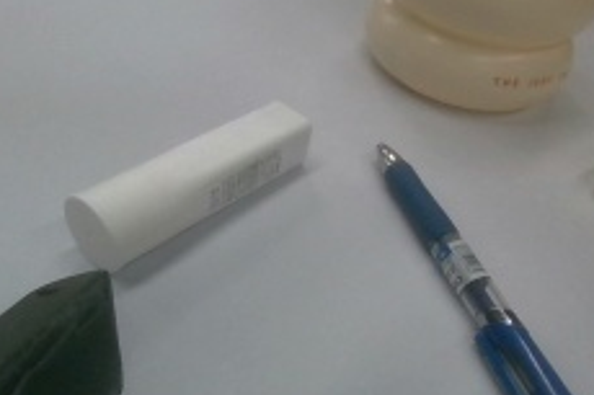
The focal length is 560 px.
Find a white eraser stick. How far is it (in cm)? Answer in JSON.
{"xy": [127, 212], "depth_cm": 15.9}
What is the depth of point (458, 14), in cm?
22.9
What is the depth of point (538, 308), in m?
0.185
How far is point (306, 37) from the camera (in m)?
0.291
